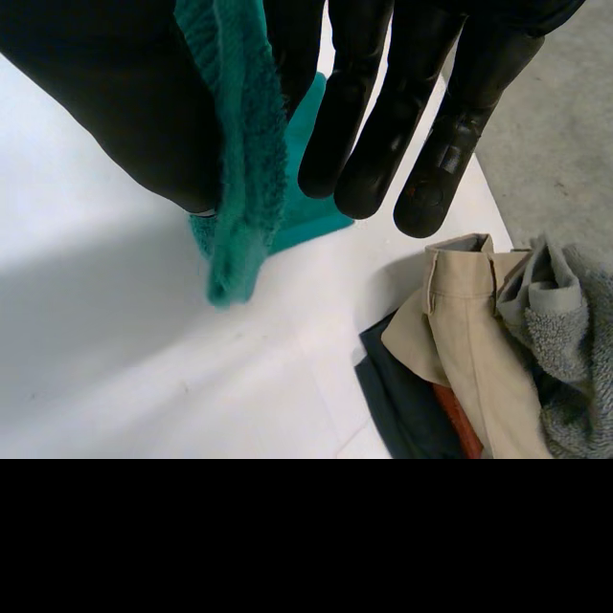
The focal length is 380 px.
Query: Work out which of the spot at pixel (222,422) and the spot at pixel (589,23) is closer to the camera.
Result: The spot at pixel (222,422) is closer to the camera.
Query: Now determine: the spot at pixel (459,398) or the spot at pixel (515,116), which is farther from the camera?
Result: My answer is the spot at pixel (515,116).
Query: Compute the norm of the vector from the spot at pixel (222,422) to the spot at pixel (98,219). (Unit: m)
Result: The distance is about 0.173 m.
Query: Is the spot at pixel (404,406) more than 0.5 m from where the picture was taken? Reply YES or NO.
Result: NO.
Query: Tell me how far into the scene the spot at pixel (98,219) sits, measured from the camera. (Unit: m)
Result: Somewhere near 0.263 m.
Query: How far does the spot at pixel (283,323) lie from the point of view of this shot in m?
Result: It's about 0.331 m away.
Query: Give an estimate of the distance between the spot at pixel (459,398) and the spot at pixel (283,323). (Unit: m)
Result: Straight line: 0.155 m.
